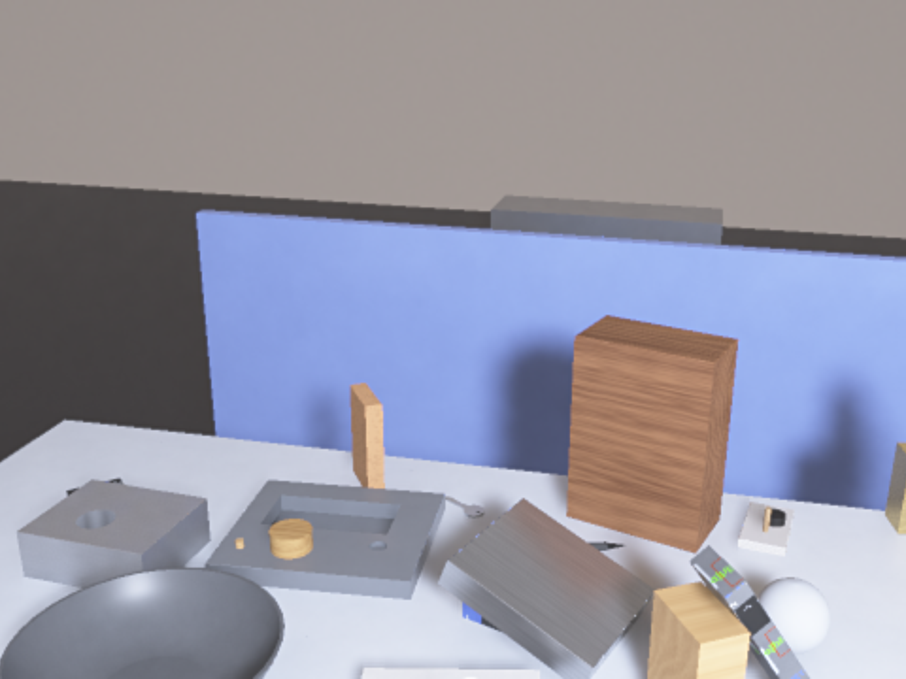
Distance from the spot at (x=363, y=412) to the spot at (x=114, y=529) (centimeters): 24
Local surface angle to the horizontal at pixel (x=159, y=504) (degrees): 0
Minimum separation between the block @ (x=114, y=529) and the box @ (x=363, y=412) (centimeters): 16
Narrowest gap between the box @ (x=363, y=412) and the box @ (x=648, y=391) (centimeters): 18
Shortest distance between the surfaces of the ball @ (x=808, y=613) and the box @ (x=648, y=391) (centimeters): 11
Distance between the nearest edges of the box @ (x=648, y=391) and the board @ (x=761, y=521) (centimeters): 2
